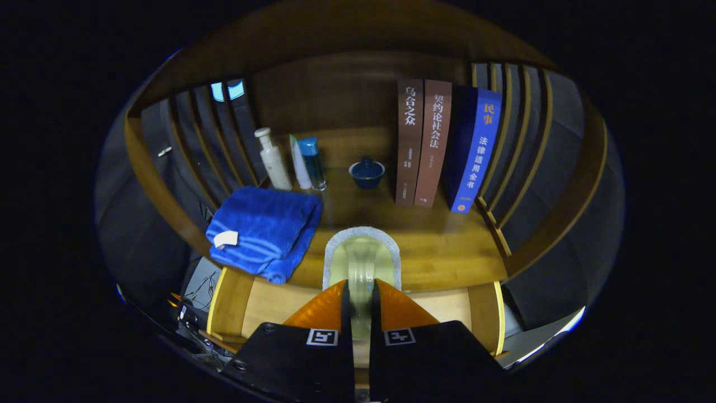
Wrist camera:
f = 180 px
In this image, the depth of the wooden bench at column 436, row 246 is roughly 11.0 in.
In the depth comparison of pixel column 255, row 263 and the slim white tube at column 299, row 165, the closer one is pixel column 255, row 263.
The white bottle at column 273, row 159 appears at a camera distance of 13.7 in.
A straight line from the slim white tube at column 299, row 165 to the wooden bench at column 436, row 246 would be 13.0 in long.
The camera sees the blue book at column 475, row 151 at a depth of 9.1 in.
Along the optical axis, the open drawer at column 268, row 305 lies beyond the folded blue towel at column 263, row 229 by 2.0 in.
